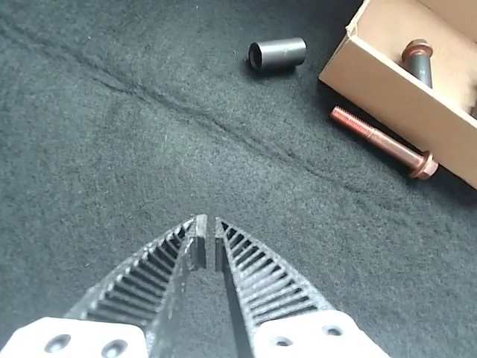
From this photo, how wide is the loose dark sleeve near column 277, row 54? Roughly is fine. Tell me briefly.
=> I'd say 2 cm.
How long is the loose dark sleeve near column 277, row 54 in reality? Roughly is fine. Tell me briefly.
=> Around 4 cm, longest side.
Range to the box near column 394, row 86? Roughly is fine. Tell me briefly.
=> It's roughly 21 cm from the lens.
